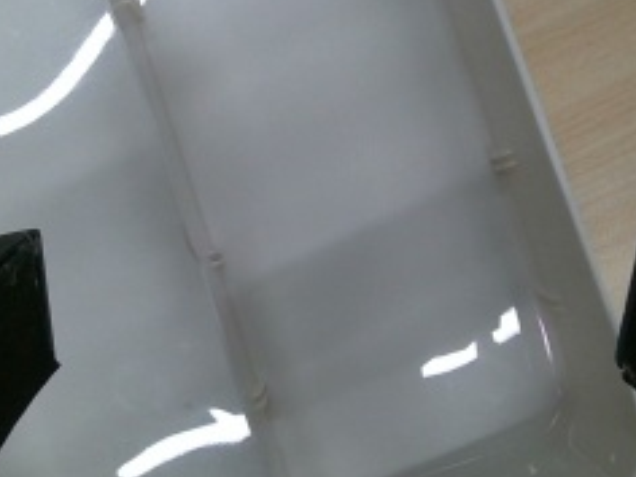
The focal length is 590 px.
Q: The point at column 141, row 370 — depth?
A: around 16.2cm
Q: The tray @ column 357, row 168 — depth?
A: around 16.2cm
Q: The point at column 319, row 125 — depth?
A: around 16.1cm
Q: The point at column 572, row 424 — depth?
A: around 16.2cm
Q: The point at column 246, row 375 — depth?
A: around 16.2cm
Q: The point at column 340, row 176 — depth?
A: around 16.2cm
